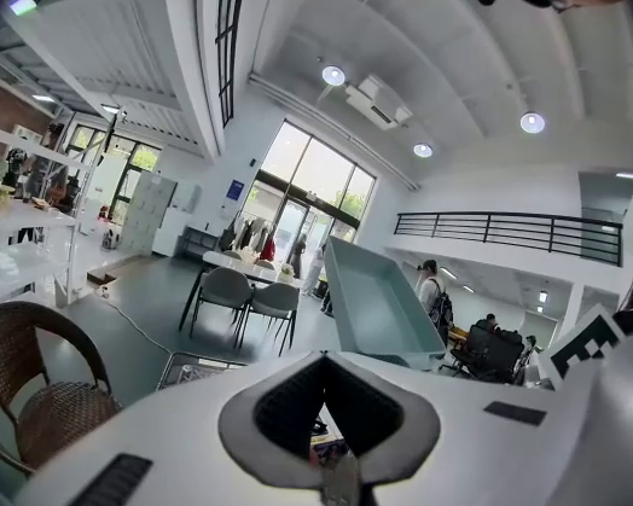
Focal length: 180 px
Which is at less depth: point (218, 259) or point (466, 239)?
point (218, 259)
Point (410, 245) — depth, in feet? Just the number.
17
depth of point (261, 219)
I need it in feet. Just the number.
14
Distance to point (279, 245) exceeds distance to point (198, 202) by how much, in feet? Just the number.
3
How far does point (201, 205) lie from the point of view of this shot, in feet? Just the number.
13
